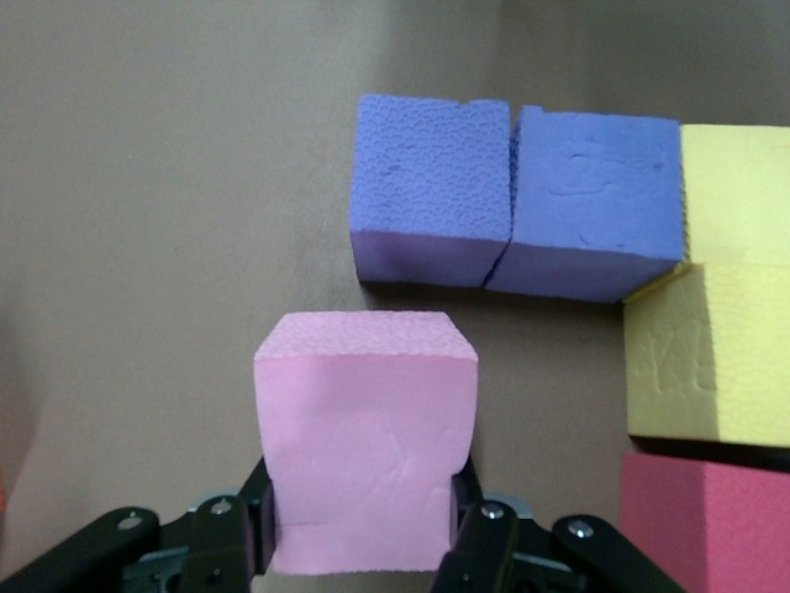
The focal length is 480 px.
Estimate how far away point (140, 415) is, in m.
0.216
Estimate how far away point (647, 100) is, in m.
0.255
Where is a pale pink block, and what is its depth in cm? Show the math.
Pixel: (365, 392)
Opposite edges: (263, 444), (471, 440)
Span in pixels = sqrt((471 - 263)^2 + (444 - 440)^2) = 208 px
Actual span: about 5.5 cm
Depth = focal length * actual span / span in pixels = 480 * 5.5 / 208 = 12.7 cm
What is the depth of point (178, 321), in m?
0.227
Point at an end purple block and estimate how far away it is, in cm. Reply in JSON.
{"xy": [428, 219], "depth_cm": 17.2}
